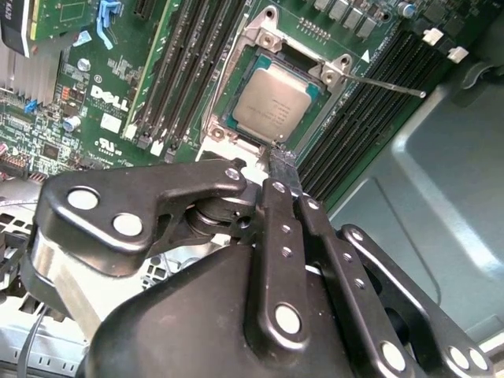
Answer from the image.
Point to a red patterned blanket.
Red patterned blanket not found.

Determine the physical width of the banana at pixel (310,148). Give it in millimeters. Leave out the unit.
No banana in view.

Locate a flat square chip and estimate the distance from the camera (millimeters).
(272,111), 209 millimetres

